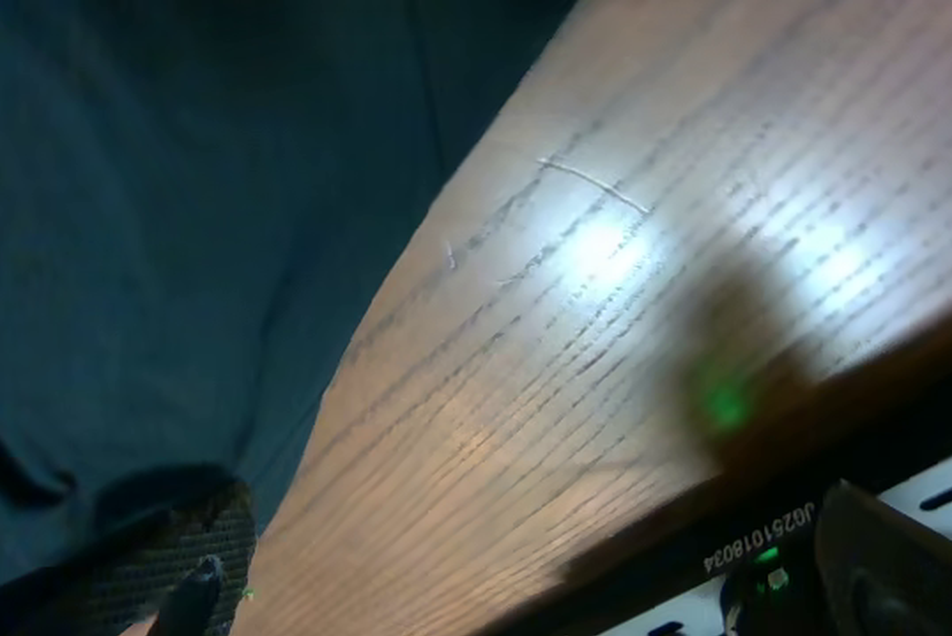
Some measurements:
The planar move that aligns the end effector with the black cloth at (170, 231) is 0.11 m left and 0.02 m up.
The forward distance from the fingertips along the gripper's pointing direction to the black rail at (896, 465) is 0.06 m.
The side offset from the fingertips to the black rail at (896, 465) works out to 0.11 m right.
Moving straight along its axis, the tool tip reaches the level of the black cloth at (170, 231) after 0.09 m.
